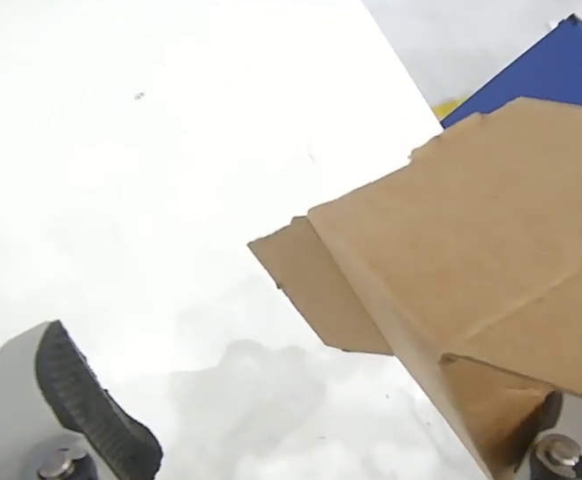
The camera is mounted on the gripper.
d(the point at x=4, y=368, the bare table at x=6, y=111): 9.8 inches
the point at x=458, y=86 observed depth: 104.0 inches
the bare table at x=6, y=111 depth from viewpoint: 11.2 inches
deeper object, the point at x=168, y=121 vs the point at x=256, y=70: the point at x=256, y=70
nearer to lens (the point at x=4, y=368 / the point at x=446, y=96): the point at x=4, y=368
